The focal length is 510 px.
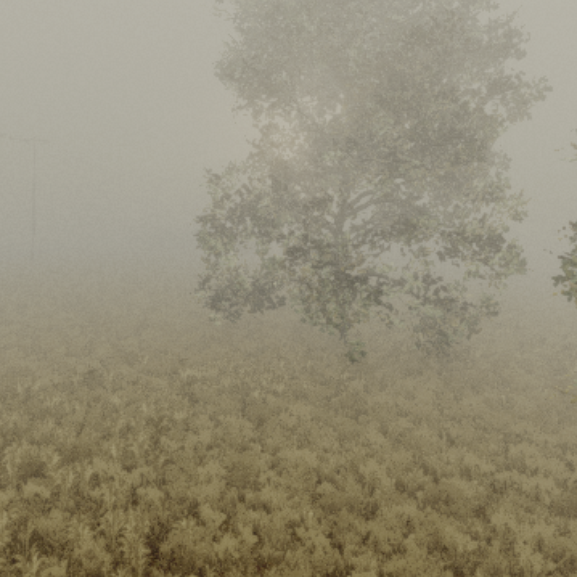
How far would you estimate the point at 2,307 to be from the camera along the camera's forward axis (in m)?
24.8

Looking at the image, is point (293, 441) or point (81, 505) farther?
point (293, 441)

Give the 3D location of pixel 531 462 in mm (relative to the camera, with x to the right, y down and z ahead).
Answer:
(4607, 3289, 11136)

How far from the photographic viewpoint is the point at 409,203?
57.2 ft

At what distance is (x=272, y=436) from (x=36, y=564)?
19.2 ft

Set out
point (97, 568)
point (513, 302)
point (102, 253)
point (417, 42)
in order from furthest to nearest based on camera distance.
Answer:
point (102, 253) > point (513, 302) > point (417, 42) > point (97, 568)

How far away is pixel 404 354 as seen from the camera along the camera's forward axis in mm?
19342

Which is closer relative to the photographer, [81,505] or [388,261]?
[81,505]

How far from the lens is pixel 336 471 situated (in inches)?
441

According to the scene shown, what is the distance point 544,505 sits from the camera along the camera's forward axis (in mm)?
10044

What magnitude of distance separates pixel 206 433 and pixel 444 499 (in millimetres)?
4609

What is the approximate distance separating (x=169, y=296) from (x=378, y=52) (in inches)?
722

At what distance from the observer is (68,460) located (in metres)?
10.4

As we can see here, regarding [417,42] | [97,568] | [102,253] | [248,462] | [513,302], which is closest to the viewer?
[97,568]

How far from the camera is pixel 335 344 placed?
20.5 m

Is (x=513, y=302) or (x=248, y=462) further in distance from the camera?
(x=513, y=302)

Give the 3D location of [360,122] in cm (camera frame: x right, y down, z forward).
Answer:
(234, -558, 1714)

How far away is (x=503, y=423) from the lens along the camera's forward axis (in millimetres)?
13507

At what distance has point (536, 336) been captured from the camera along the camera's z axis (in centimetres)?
2262

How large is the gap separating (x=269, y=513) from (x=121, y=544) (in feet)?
8.82

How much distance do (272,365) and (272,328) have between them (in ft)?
14.9
